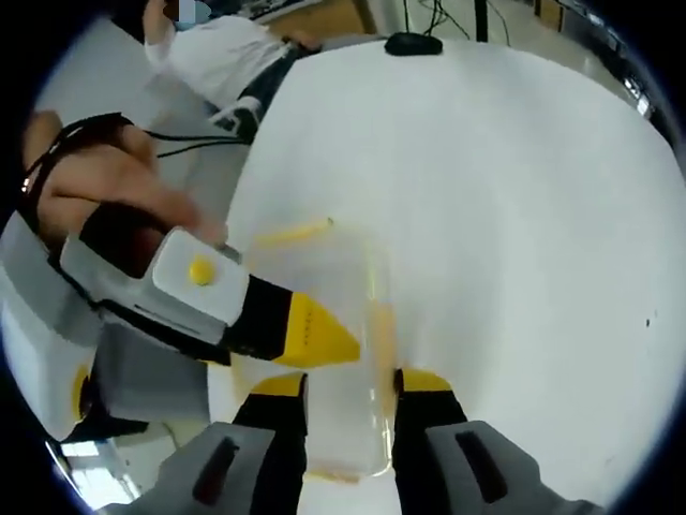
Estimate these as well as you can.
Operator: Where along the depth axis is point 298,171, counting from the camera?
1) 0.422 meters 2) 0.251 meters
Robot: 2
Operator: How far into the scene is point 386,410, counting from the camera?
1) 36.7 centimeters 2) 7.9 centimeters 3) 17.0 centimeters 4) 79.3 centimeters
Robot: 3
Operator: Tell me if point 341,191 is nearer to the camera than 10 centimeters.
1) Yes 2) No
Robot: 2
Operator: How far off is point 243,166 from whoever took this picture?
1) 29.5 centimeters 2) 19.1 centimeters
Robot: 1
